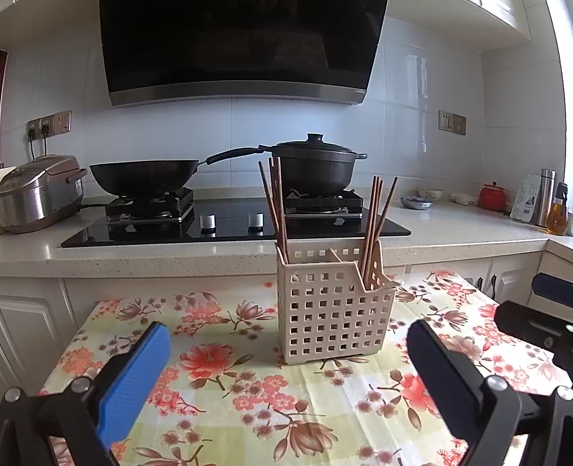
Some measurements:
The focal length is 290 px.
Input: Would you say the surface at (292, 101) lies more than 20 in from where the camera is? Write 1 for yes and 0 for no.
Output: 1
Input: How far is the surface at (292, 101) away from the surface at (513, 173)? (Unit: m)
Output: 1.026 m
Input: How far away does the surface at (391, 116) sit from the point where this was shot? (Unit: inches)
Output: 41.8 in
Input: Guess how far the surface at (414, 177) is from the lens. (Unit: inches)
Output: 45.2 in
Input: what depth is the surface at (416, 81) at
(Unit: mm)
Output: 1032 mm
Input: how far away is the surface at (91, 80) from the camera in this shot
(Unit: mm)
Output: 823 mm
